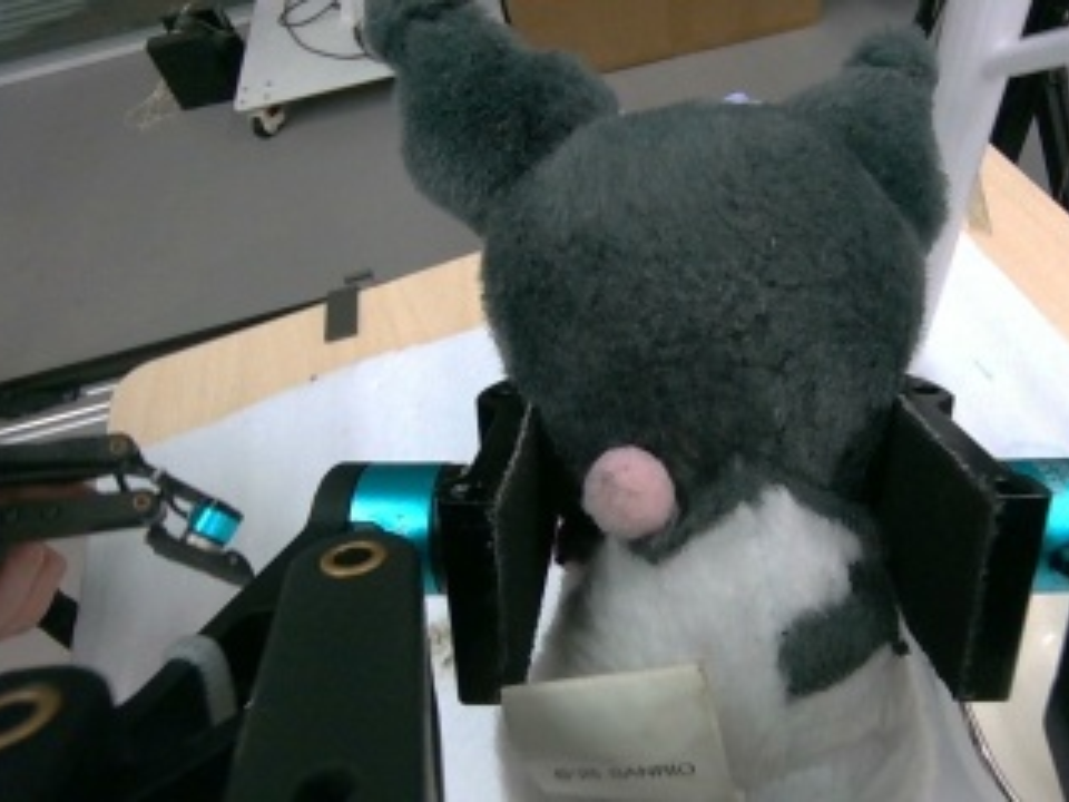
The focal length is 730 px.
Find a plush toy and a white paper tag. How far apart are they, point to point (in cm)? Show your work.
Plush toy: pixel (706, 232), depth ≈ 8.2 cm
White paper tag: pixel (613, 733), depth ≈ 7.5 cm
Offset across the image ≈ 5.5 cm
Depth offset = 8.2 - 7.5 = 0.7 cm
Distance = √(offset across the image² + depth offset²) = √(5.5² + 0.7²) = 5.5 cm
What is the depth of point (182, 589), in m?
0.346
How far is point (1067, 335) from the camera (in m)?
0.366
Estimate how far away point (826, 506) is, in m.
0.089
